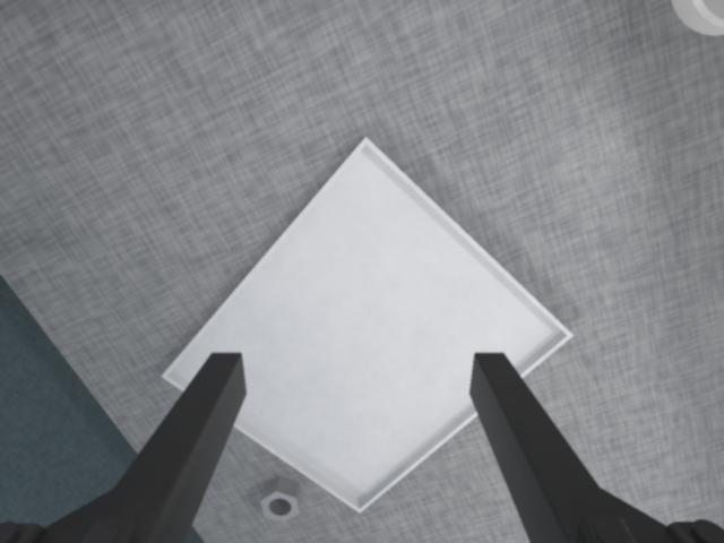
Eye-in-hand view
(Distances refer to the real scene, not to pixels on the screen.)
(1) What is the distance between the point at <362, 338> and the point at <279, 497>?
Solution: 8 inches
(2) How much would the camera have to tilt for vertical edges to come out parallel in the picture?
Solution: 72 degrees
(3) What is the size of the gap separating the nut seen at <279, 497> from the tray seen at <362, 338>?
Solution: 1 inch
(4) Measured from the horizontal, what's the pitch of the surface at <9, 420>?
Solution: 90 degrees
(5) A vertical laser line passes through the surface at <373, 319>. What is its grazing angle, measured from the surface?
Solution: 90 degrees
